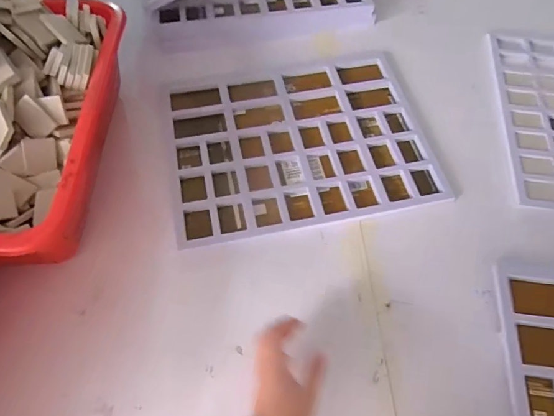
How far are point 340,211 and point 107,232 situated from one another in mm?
343

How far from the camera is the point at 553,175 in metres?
0.636

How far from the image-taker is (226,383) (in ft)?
1.649

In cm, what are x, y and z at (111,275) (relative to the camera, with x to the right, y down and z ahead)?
(-22.6, 9.3, 56.9)

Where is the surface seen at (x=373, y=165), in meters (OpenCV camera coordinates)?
(0.156, -0.069, 0.658)

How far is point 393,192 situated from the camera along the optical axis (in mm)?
642

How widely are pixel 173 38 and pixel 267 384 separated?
637mm

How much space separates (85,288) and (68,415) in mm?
156

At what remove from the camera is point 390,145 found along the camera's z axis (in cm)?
67.8

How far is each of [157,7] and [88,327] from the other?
0.570 metres

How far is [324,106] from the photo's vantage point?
727 mm

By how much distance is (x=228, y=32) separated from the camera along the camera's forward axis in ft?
2.590

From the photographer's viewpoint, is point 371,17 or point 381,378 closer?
point 381,378

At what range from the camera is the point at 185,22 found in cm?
78.6

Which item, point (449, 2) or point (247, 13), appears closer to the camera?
point (247, 13)

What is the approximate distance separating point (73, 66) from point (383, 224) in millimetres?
490

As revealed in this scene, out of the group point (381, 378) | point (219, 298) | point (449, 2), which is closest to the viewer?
point (381, 378)

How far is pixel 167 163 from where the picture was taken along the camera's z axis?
0.666 m

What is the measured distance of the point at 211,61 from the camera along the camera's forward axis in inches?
30.50

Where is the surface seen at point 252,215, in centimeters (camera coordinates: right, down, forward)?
(-3.7, 1.2, 62.0)

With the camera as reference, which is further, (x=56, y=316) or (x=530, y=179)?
(x=530, y=179)

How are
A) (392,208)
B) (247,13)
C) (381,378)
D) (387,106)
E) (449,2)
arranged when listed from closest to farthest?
1. (381,378)
2. (392,208)
3. (387,106)
4. (247,13)
5. (449,2)

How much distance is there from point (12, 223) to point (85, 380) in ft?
0.755
